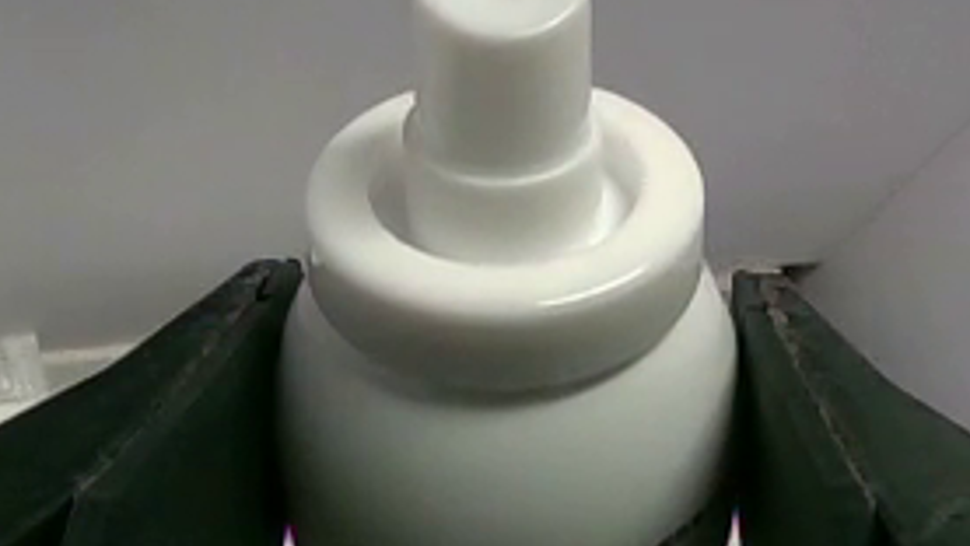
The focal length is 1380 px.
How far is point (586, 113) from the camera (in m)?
0.110
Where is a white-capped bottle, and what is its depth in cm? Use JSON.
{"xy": [509, 334], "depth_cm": 10.6}
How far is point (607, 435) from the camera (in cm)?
11.2
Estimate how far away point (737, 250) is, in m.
0.657
